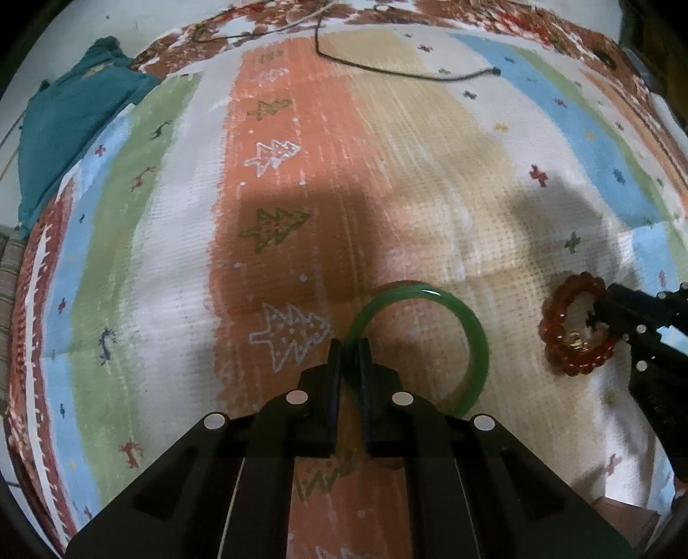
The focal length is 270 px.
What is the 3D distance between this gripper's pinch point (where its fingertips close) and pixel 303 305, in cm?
3.3

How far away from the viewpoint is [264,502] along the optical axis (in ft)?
0.122

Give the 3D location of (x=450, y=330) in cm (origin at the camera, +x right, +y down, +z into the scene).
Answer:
(5.1, 2.4, 12.4)

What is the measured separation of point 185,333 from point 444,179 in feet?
0.595

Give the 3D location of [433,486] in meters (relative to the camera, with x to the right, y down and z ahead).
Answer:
(0.018, 0.043, 0.041)

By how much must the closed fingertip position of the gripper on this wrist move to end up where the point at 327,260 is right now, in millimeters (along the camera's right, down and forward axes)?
(-11, -47, 6)

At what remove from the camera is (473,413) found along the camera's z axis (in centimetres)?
11.0

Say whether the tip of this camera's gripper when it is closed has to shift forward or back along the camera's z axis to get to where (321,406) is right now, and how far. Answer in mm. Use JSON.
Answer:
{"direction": "back", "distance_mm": 58}

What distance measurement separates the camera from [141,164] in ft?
0.622

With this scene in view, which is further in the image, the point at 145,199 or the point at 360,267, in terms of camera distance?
the point at 145,199

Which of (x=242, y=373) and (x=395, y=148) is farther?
(x=395, y=148)

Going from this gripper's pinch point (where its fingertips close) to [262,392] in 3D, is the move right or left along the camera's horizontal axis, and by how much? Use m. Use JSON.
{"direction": "left", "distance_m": 0.042}

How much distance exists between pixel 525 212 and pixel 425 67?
200 millimetres

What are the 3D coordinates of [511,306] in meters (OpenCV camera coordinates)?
(0.089, 0.013, 0.124)

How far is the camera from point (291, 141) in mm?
172

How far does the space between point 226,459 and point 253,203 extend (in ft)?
0.471

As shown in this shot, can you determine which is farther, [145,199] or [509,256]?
[145,199]

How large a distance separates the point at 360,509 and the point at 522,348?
11.7cm

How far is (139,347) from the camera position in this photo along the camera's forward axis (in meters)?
0.125

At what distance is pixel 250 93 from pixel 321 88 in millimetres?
75

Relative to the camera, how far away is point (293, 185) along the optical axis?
15.7 centimetres

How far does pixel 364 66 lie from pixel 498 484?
12.45 inches

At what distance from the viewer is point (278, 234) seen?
5.67 inches

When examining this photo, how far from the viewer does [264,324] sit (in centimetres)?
12.9

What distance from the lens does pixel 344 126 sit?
174 millimetres
